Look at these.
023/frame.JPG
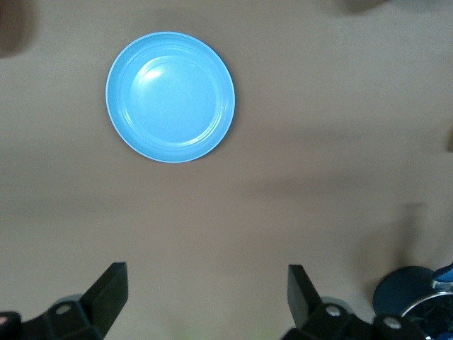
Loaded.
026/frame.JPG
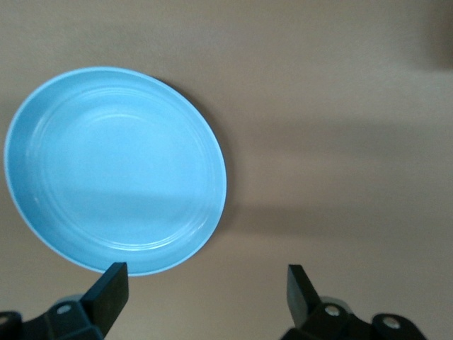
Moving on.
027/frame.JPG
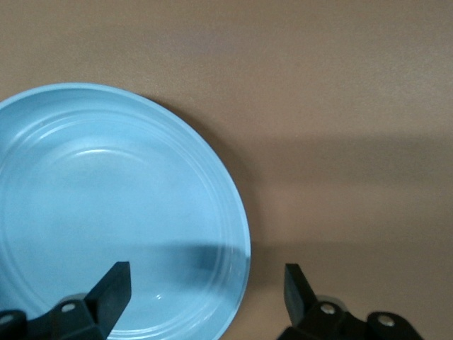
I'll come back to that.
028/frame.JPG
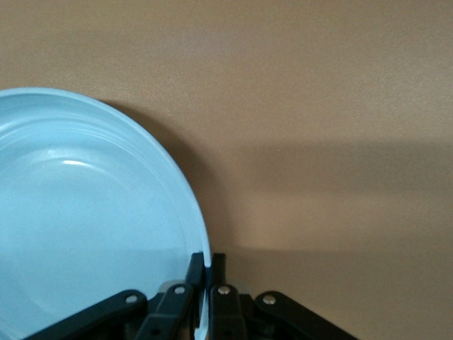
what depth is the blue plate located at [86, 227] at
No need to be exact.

Roughly 17 cm.

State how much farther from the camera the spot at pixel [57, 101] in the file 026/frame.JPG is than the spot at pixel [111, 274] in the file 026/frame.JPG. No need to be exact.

Roughly 11 cm.

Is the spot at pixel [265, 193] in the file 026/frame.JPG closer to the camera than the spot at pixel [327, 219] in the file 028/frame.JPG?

No.

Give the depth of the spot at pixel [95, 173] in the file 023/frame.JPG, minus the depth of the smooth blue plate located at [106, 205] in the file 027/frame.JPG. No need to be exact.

29 cm.

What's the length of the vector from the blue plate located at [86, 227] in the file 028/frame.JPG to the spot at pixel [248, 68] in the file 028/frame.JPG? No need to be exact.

Roughly 14 cm.

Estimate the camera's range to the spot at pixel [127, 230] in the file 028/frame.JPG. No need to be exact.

Roughly 17 cm.

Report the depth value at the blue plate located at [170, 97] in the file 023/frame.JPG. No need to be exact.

Roughly 45 cm.

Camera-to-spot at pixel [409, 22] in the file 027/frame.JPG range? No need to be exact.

Roughly 16 cm.

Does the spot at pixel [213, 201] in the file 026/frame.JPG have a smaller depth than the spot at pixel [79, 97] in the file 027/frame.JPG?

No.

